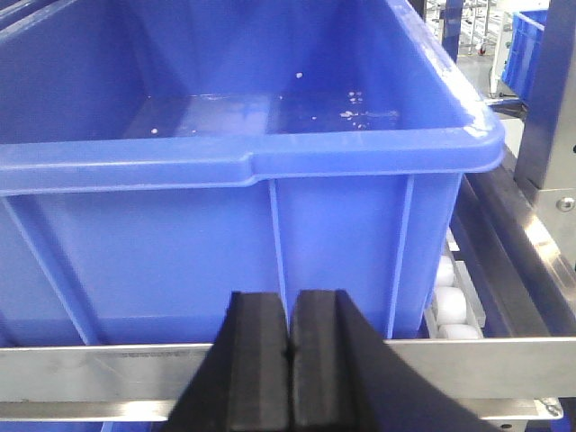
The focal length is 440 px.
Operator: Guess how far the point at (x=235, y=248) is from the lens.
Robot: Approximately 9.9 inches.
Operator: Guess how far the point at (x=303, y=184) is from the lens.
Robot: Approximately 8.8 inches.
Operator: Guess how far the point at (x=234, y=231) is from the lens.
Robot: Approximately 9.6 inches.
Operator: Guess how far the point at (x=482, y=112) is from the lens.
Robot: Approximately 8.5 inches.
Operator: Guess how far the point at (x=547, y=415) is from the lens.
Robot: Approximately 12.5 inches.
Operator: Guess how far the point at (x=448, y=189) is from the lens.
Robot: Approximately 9.0 inches.
